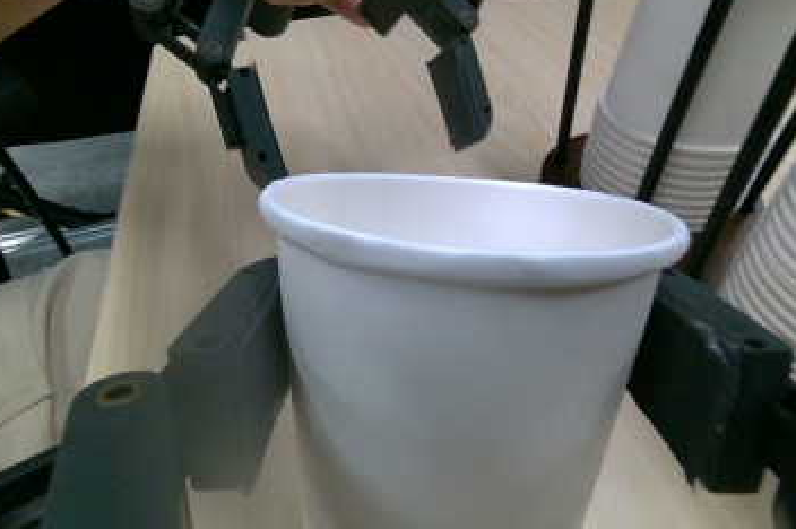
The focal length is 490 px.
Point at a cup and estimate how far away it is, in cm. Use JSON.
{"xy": [466, 285], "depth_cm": 5.4}
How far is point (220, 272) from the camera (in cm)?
23.1
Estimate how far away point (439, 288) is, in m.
0.06
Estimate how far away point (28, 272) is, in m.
1.04
